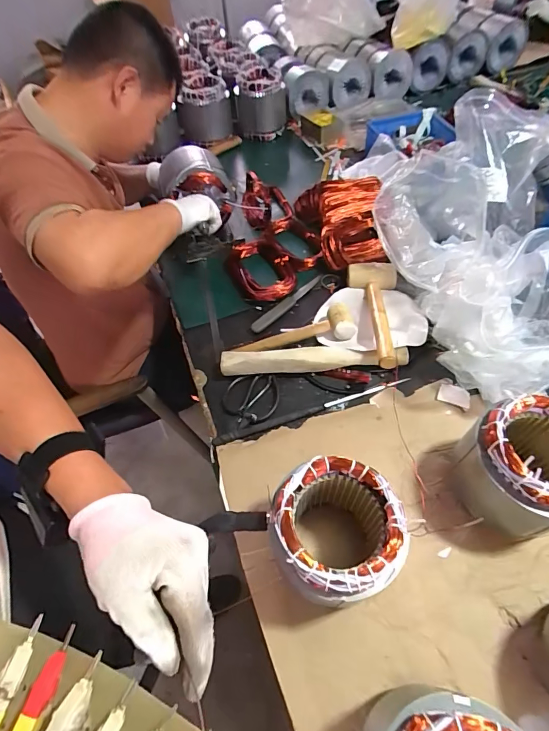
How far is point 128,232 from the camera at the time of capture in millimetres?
603

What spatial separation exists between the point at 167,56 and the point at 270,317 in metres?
0.532

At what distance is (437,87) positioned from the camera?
1.442 m

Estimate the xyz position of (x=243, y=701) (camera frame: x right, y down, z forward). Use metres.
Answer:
(-0.083, 0.916, 1.049)

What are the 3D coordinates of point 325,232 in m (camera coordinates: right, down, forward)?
(0.120, -0.308, 0.898)

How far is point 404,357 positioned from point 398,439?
0.151 m

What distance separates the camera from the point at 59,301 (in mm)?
858

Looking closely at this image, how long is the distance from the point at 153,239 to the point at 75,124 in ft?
1.248

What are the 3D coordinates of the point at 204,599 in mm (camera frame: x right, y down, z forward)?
(-49, 162, 266)

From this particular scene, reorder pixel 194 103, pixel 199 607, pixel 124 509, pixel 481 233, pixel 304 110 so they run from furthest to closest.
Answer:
pixel 304 110 > pixel 194 103 > pixel 481 233 > pixel 124 509 > pixel 199 607

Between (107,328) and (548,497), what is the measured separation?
0.882 m

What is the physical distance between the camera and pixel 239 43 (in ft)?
4.581

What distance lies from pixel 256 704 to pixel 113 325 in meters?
1.071

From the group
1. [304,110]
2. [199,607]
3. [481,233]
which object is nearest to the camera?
[199,607]

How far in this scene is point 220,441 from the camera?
0.659m

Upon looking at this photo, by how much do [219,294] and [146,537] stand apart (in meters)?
0.677

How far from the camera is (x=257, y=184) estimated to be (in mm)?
1043

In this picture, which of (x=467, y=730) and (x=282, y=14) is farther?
(x=282, y=14)

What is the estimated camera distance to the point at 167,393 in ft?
4.395

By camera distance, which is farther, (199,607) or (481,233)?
(481,233)

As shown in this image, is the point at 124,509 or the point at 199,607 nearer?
the point at 199,607

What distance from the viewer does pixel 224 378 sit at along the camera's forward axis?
0.745 m

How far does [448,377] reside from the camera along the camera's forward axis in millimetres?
712
